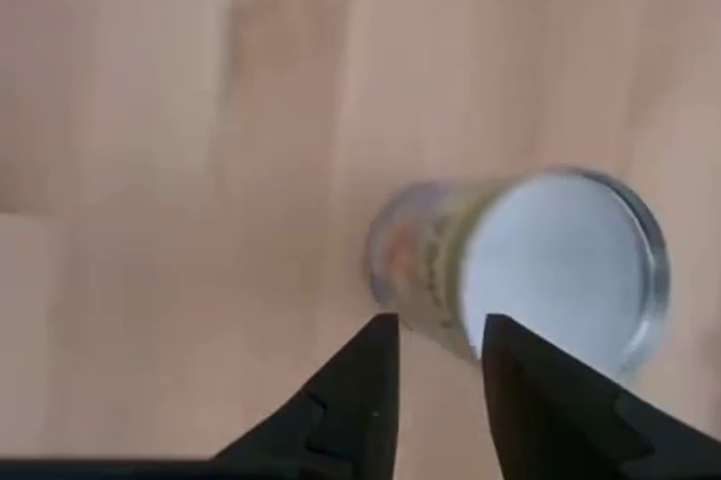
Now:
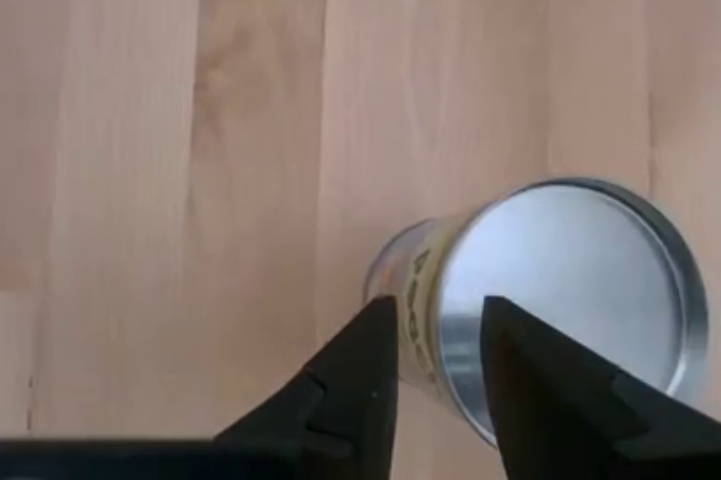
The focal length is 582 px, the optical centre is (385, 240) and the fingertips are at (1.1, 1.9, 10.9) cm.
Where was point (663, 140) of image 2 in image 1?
[640, 127]
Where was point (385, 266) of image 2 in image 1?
[394, 222]
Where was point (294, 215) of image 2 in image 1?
[313, 164]
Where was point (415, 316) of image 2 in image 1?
[435, 273]
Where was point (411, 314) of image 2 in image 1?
[430, 271]
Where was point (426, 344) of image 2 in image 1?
[451, 296]
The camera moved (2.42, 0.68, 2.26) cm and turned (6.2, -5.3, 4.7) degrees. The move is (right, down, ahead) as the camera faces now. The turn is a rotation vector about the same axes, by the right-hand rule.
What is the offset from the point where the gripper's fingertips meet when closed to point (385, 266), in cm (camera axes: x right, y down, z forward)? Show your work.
In image 1: (394, 222)
Lens distortion: small
Without the rotation = (394, 222) rotated by (-6.2, 5.3, -4.7) degrees = (449, 282)
Parallax in x = 449 - 385 = 64 px
Pixels from centre = 449 - 385 = 64 px
Depth = (focal length * move right - pixels from centre * move ahead) / parallax = (582 * 2.42 - 64 * 2.26) / 64 = (1408.44 - 144.64) / 64 = 1263.8 / 64 = 19.7 cm
Right of the camera = (x - centre x) * depth / focal length = (385 - 385) * 19.7 / 582 = 0.0 cm
Down from the camera = (y - centre y) * depth / focal length = (266 - 240) * 19.7 / 582 = 0.9 cm
From the fingertips = (right, down, depth) - fingertips = (0.0, 0.9, 19.7) - (1.1, 1.9, 10.9) = (-1.1, -1.0, 8.8) cm
Between the fingers? no
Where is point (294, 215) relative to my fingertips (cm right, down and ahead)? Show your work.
In image 1: (313, 164)
Lens distortion: small
Without the rotation = (313, 164) rotated by (-6.2, 5.3, -4.7) degrees = (364, 232)
Parallax in x = 364 - 294 = 70 px
Pixels from centre = 364 - 385 = -21 px
Depth = (focal length * move right - pixels from centre * move ahead) / parallax = (582 * 2.42 - (-21) * 2.26) / 70 = (1408.44 - (-47.46)) / 70 = 1455.9 / 70 = 20.8 cm
Right of the camera = (x - centre x) * depth / focal length = (294 - 385) * 20.8 / 582 = -3.3 cm
Down from the camera = (y - centre y) * depth / focal length = (215 - 240) * 20.8 / 582 = -0.9 cm
From the fingertips = (right, down, depth) - fingertips = (-3.3, -0.9, 20.8) - (1.1, 1.9, 10.9) = (-4.4, -2.8, 9.9) cm
Between the fingers? no
